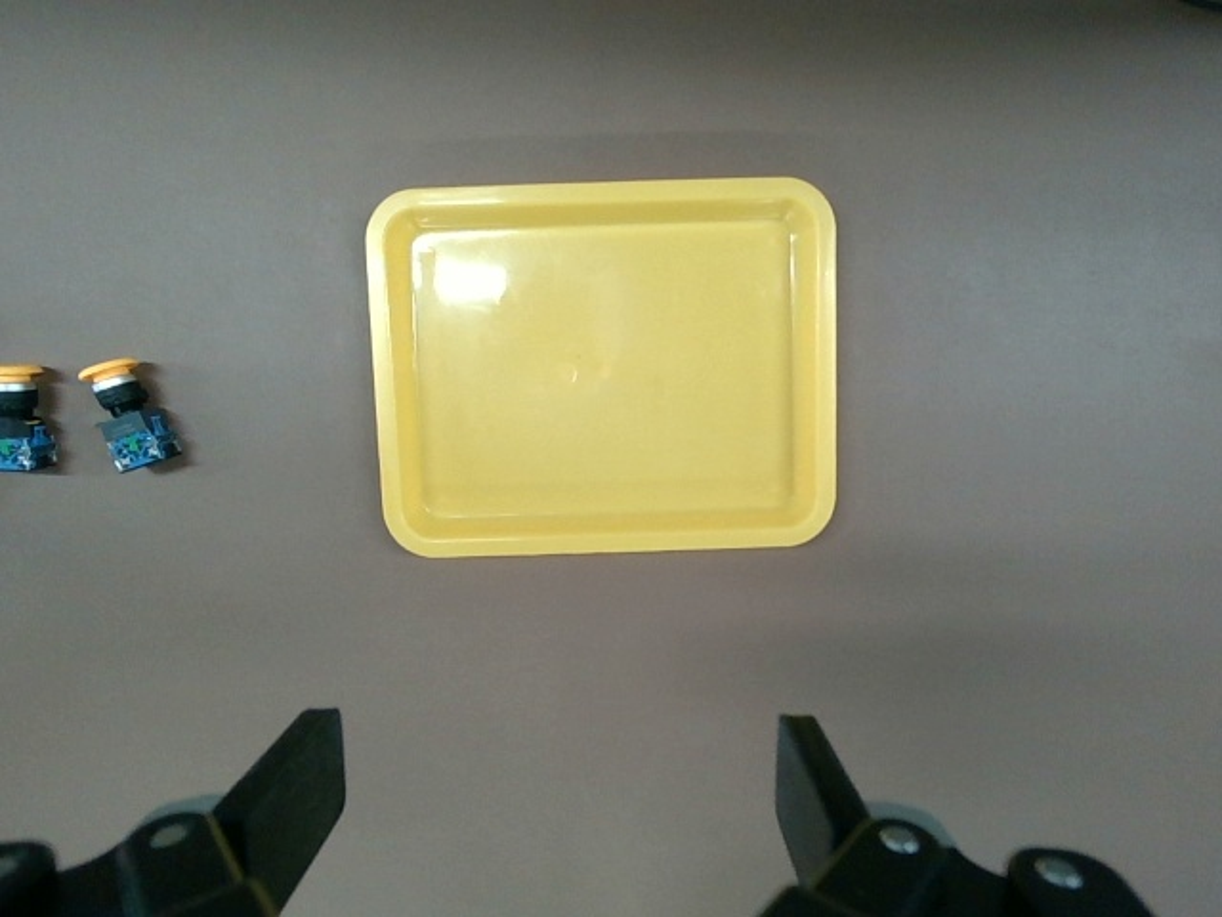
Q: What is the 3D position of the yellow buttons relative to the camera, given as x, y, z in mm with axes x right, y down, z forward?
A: (-360, -30, 537)
